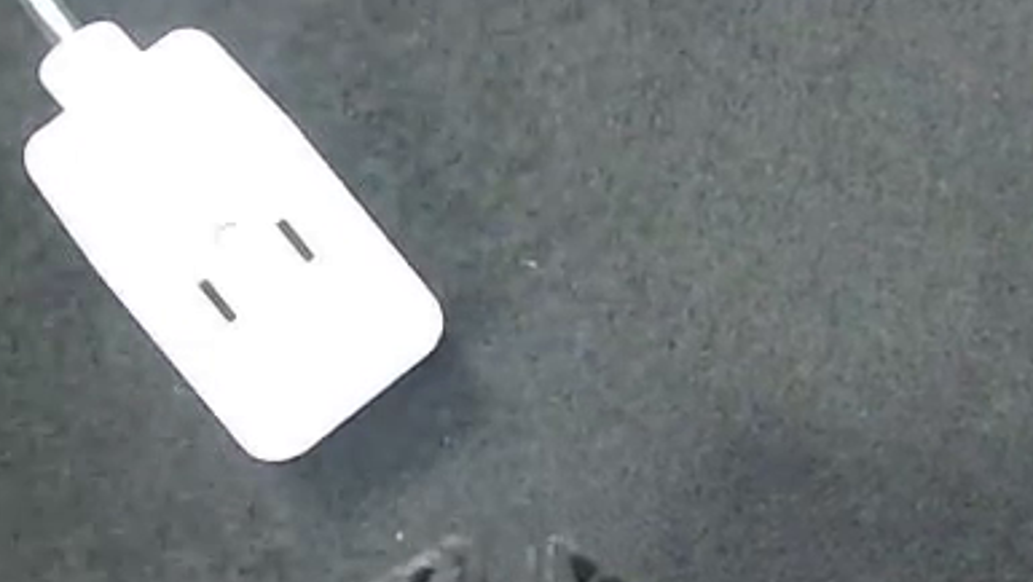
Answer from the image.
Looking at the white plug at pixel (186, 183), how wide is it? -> 3.0 cm
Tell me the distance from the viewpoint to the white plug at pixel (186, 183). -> 15.0 cm
